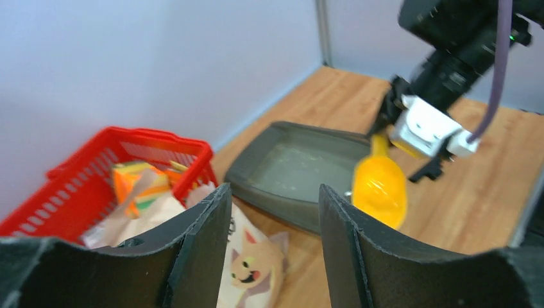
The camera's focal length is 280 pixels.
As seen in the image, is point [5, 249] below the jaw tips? Yes.
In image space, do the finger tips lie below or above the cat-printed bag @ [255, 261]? Above.
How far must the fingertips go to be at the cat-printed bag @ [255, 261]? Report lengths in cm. Approximately 33.9 centimetres.
